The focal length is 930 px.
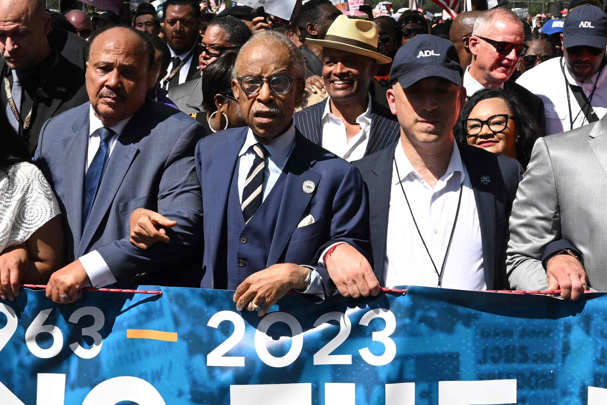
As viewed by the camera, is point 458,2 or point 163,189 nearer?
point 163,189

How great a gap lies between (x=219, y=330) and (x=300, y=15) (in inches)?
187

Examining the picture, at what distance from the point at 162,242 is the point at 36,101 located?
2044 mm

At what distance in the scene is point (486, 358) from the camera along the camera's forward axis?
323 centimetres

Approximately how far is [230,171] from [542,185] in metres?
1.16

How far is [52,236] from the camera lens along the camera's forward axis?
356cm

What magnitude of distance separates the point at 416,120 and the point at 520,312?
0.81 metres

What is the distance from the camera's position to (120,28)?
3860 mm

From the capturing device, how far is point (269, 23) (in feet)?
30.0

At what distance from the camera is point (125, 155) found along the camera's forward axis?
371 cm

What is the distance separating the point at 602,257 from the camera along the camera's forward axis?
135 inches

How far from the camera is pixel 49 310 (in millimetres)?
3292

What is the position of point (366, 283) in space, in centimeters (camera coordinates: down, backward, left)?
(27, -314, -21)

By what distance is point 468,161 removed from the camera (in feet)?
12.0

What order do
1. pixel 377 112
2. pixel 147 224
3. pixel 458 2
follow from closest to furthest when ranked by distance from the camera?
pixel 147 224, pixel 377 112, pixel 458 2

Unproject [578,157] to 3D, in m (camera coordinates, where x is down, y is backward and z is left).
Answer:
(-0.17, -3.47, -1.01)

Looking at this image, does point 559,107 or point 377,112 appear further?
point 559,107

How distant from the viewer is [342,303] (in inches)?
128

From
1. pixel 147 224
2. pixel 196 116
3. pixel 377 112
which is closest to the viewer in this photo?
pixel 147 224

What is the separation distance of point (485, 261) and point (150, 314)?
126 centimetres

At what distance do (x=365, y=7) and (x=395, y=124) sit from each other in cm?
1653

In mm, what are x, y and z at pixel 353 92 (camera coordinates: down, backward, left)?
(-569, -4792, -256)

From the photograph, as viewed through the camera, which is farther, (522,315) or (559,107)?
(559,107)
